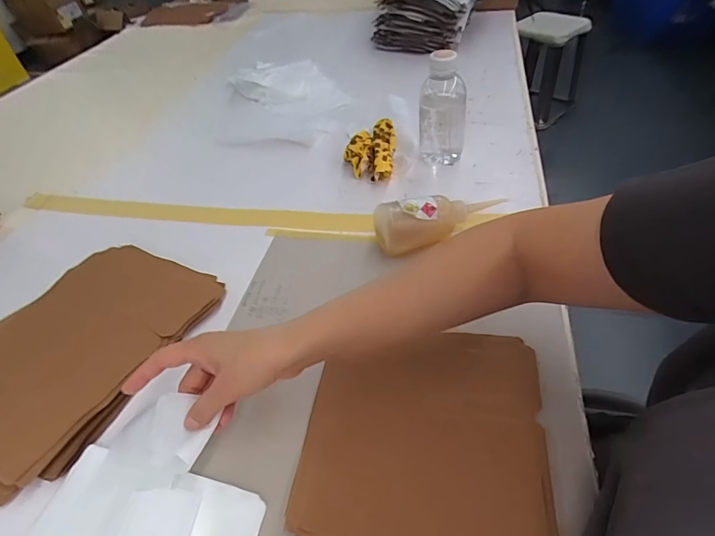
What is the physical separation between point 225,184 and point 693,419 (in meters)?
0.793

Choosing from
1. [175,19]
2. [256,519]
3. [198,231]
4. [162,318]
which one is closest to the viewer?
[256,519]

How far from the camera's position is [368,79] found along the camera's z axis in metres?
1.136

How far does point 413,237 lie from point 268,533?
0.337m

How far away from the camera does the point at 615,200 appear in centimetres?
27.4

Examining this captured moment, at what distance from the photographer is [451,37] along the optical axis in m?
1.004

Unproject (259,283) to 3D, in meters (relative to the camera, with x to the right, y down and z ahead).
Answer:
(-0.124, 0.020, 0.514)

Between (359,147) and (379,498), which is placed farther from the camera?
(359,147)

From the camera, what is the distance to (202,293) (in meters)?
0.493

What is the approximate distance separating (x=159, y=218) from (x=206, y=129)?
46.5cm

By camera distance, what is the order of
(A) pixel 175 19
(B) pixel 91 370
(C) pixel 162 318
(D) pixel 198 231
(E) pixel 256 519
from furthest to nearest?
(A) pixel 175 19
(D) pixel 198 231
(C) pixel 162 318
(B) pixel 91 370
(E) pixel 256 519

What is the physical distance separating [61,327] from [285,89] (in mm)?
675

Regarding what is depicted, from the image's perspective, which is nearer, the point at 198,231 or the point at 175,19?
the point at 198,231

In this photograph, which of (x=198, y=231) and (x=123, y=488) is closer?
(x=123, y=488)

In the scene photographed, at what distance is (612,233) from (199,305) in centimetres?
41.7

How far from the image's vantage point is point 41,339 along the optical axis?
1.512ft

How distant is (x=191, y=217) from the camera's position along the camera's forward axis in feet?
2.087

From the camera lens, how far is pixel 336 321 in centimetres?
32.2

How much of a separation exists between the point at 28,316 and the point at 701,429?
2.106 ft

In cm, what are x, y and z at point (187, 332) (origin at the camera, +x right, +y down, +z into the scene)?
(-19.4, 7.3, 46.3)

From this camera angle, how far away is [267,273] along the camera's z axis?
20.50 inches

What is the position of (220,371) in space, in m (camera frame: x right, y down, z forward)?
(-0.112, 0.084, 0.332)

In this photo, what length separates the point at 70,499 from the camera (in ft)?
1.147
